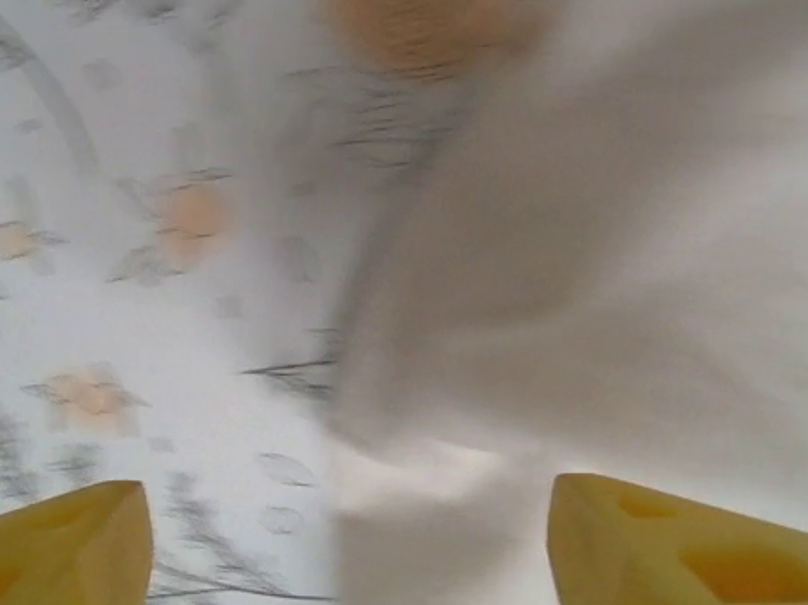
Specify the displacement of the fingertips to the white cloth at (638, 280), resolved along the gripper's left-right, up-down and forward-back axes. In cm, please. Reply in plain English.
Along the gripper's own axes, the white cloth is offset from the fingertips by 5.9 centimetres right, 0.5 centimetres up and 5.5 centimetres forward.
